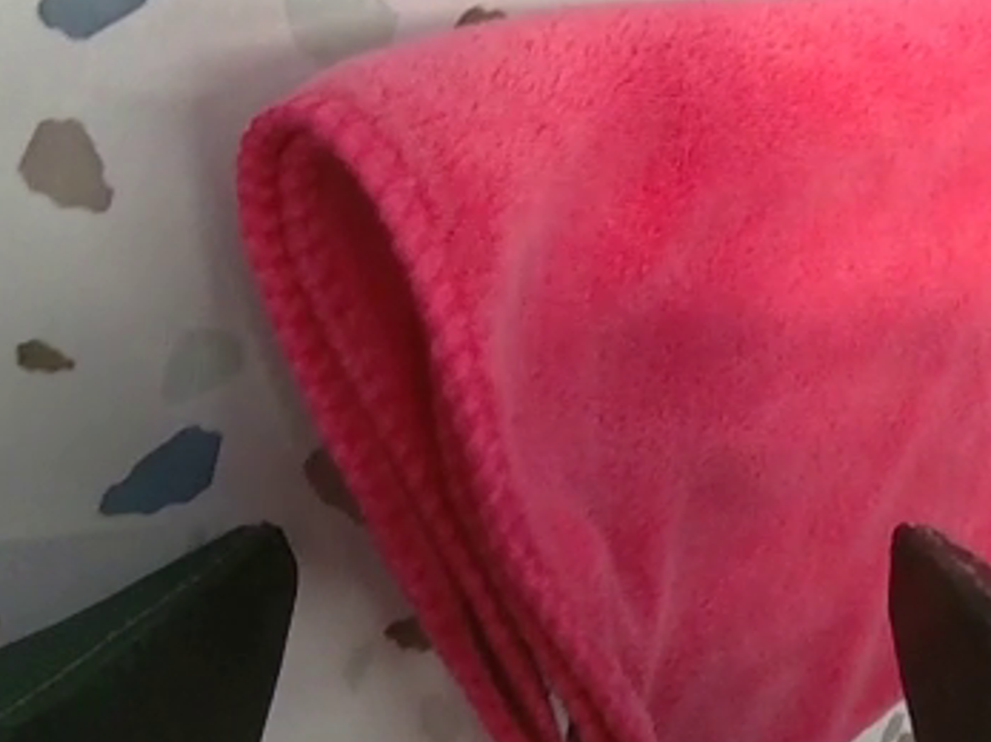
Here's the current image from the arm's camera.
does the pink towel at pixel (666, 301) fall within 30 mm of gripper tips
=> no
